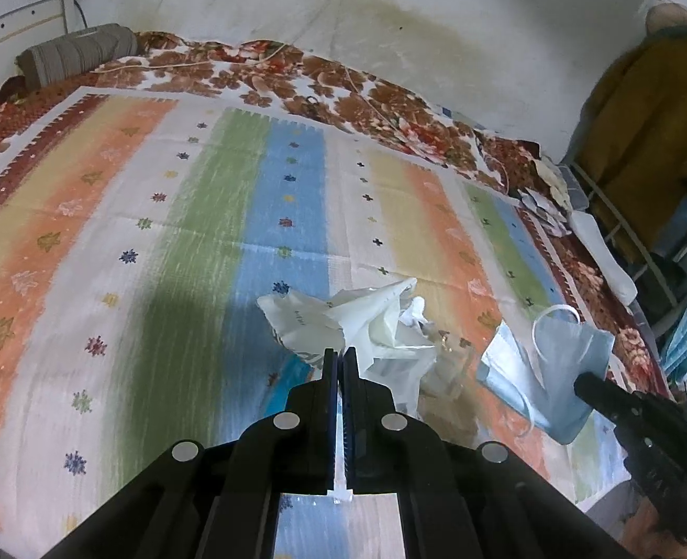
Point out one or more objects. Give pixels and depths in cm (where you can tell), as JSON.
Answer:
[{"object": "grey roll", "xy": [77, 53]}, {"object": "floral blanket", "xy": [360, 93], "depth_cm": 87.6}, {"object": "white plastic bag", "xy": [334, 323]}, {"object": "striped cover", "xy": [124, 250], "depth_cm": 32.1}]

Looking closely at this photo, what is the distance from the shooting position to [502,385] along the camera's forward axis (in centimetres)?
19.3

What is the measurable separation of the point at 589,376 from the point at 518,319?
0.408 metres

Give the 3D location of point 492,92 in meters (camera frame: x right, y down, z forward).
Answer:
(0.563, -0.702, 0.964)

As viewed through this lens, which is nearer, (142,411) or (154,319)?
(142,411)

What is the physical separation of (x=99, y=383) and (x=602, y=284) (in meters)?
1.210

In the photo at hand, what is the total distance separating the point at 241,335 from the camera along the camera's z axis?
322mm

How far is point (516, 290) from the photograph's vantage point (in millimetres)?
589

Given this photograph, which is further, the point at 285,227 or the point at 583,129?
the point at 583,129

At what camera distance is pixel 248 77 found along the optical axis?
2.417ft

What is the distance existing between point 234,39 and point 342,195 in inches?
30.66

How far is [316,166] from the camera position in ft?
1.904

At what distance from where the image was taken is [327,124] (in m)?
0.724

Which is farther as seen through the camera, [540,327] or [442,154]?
[442,154]

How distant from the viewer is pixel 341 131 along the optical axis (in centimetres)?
73.0

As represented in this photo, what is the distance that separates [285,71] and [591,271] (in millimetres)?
1162

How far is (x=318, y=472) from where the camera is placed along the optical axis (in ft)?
0.213

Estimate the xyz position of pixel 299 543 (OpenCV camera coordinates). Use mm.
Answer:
(-37, 228, 207)
